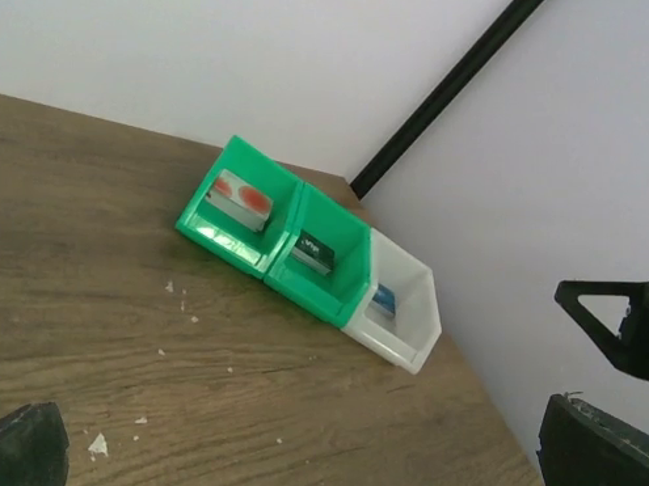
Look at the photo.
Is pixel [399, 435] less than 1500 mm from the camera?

Yes

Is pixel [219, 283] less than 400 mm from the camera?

No

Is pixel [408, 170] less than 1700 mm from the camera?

Yes

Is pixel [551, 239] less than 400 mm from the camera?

No

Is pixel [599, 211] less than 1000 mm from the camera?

Yes

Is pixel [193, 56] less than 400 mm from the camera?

No

